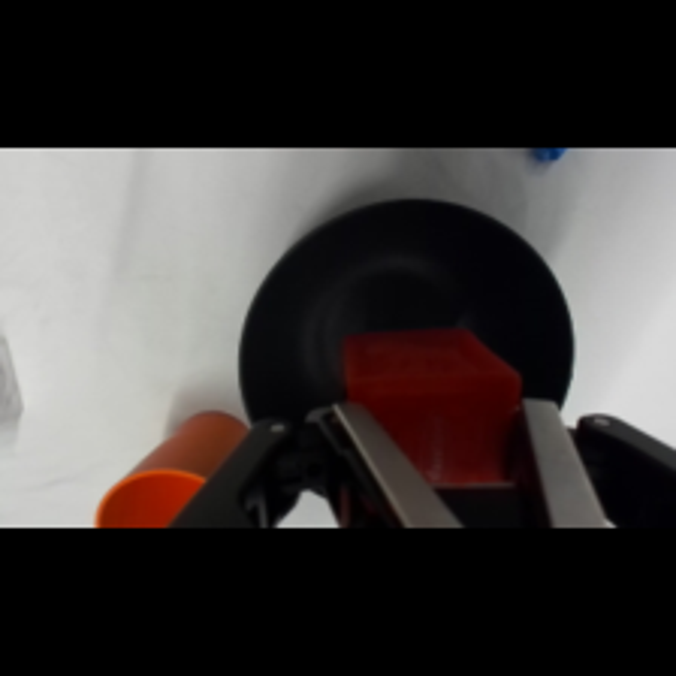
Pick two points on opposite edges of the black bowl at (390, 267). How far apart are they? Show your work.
Physical span ≈ 15.8 cm
Edges: (250, 318), (563, 297)
Apparent span = sqrt((563 - 250)^2 + (318 - 297)^2) = 314 px
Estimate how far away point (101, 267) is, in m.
0.233
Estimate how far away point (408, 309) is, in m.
0.240
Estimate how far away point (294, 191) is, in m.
0.224
